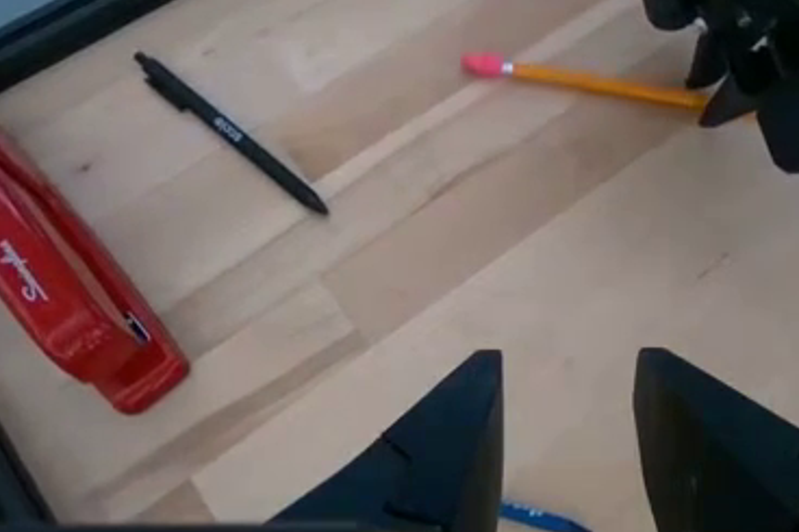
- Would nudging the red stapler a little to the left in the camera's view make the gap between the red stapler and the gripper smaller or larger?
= larger
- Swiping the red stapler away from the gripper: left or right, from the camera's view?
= left
